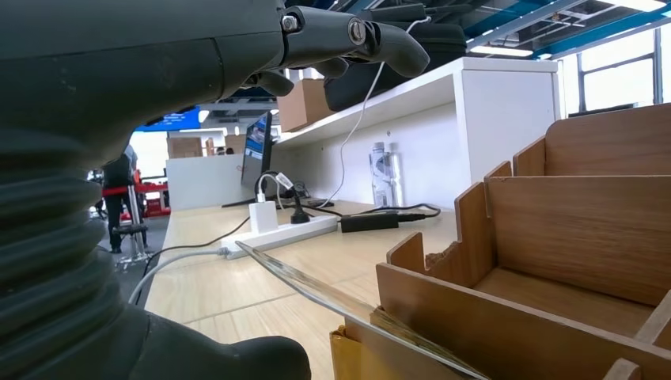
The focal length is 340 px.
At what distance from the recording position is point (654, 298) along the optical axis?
0.128 metres

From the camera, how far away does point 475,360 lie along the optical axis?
11.3 centimetres
